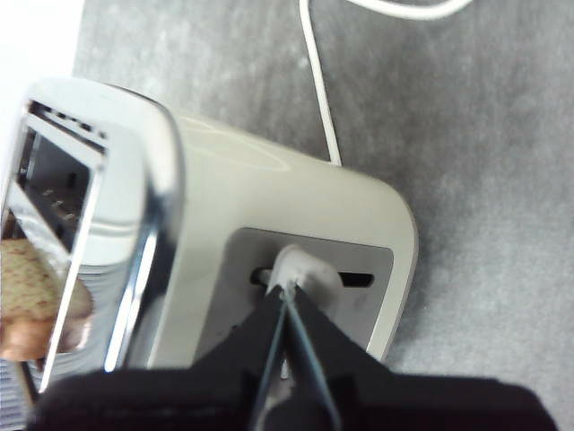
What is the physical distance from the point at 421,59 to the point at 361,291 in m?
0.165

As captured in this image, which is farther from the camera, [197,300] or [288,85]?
[288,85]

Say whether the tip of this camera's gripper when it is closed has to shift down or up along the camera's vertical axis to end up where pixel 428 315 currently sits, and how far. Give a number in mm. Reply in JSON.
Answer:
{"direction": "down", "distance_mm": 35}

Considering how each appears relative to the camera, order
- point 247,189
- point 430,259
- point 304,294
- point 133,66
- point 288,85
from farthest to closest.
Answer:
point 133,66 → point 288,85 → point 430,259 → point 247,189 → point 304,294

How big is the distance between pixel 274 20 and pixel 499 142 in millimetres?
254

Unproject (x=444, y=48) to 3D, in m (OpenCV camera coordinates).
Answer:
(0.096, -0.106, 0.259)

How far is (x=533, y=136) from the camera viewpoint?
0.216 meters

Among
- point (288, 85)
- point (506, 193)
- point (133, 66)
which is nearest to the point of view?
point (506, 193)

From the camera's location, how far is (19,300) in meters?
0.188

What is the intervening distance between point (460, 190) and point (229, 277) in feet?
0.520

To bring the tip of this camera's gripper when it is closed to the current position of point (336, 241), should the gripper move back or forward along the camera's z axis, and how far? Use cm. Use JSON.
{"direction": "forward", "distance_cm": 4.8}

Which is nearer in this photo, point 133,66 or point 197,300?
point 197,300

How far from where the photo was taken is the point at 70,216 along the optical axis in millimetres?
211

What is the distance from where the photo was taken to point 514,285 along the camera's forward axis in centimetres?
21.3

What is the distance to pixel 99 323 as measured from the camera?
0.139 metres

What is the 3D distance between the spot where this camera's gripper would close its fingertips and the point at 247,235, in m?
0.027

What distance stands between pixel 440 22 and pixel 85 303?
258 millimetres

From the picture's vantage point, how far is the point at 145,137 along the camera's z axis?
13.8 cm

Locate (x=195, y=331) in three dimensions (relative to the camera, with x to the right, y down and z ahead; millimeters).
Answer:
(-34, 41, 140)

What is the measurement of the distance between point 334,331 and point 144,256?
6.8 cm

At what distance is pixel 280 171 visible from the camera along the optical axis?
6.55 inches

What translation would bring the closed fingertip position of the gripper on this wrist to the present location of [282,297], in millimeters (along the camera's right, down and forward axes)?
(-3, -2, -16)

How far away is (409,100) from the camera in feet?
0.891

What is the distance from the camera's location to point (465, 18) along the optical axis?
252mm

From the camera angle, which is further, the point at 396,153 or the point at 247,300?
the point at 396,153

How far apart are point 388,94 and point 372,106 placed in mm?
14

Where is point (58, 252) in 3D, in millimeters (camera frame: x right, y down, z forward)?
(-112, 18, 193)
